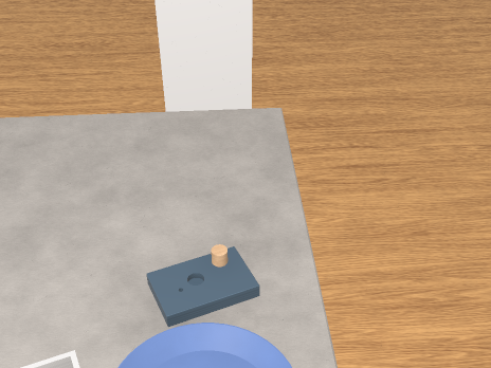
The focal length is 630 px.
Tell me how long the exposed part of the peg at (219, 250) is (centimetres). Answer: About 1.6 centimeters.
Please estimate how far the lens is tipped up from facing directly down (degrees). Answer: About 52 deg.
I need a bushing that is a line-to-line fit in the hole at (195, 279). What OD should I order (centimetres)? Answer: About 1.7 centimeters.
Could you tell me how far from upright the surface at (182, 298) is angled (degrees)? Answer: About 90 deg.
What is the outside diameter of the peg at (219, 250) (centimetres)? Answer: About 1.7 centimeters.
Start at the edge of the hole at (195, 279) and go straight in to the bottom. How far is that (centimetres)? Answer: About 0.7 centimeters.
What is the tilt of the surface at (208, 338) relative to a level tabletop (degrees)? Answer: About 39 deg.
